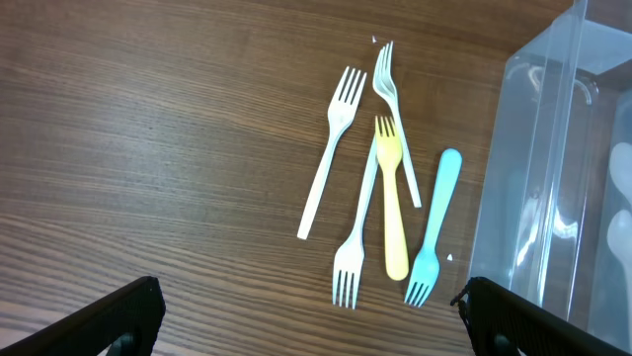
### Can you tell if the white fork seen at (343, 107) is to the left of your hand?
no

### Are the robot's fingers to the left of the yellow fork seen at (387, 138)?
yes

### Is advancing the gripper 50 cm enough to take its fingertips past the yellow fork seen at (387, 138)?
yes

